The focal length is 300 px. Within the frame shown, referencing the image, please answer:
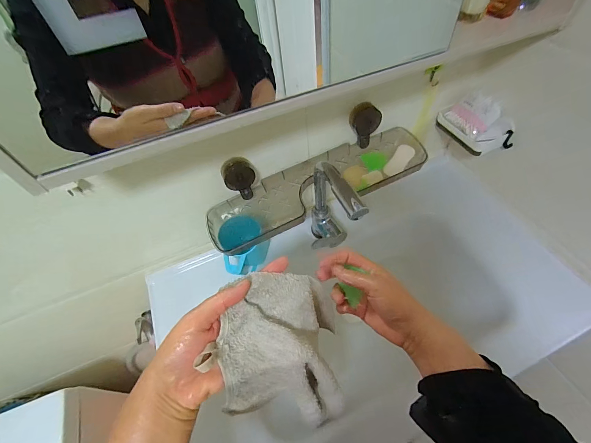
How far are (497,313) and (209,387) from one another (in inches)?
26.13

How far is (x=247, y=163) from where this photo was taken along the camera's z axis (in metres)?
0.52

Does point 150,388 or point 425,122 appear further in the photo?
point 425,122

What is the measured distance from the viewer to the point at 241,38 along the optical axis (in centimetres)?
75.6

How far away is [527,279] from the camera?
624 mm

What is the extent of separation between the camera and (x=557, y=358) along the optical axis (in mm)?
741

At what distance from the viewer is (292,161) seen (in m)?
0.60

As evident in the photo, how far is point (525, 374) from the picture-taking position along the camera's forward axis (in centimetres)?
82.4

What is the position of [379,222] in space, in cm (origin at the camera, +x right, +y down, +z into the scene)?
(24.1, 0.4, 83.7)

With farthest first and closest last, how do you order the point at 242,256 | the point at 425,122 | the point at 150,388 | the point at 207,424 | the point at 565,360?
1. the point at 565,360
2. the point at 425,122
3. the point at 242,256
4. the point at 207,424
5. the point at 150,388

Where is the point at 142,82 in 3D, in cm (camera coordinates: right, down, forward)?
(-35.3, -32.2, 69.3)

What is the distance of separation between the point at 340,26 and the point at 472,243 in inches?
39.77

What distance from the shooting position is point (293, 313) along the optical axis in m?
0.31

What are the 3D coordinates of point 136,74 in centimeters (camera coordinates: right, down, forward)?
(-36.1, -33.4, 68.2)

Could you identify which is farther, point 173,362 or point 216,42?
point 216,42

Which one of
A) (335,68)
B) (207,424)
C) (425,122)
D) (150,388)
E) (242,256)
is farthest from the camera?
(335,68)

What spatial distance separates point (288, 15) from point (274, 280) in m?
2.33

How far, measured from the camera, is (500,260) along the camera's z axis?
665 mm

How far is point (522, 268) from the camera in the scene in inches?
24.91

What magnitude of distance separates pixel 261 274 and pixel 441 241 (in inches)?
24.54

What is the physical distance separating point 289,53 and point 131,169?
2.18 m

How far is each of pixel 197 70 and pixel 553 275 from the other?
0.92m
